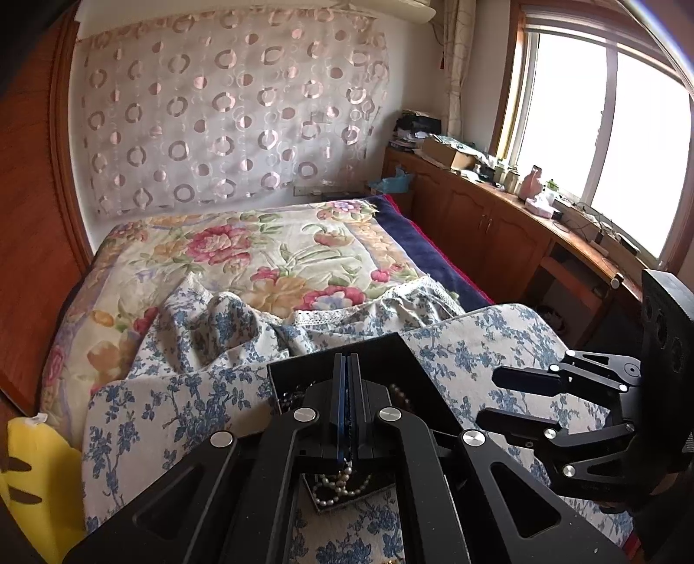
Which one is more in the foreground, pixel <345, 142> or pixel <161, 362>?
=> That's pixel <161, 362>.
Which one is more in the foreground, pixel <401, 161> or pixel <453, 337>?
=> That's pixel <453, 337>.
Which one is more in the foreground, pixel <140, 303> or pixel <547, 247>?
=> That's pixel <140, 303>.
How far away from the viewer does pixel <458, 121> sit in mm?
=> I'd estimate 1612 mm.
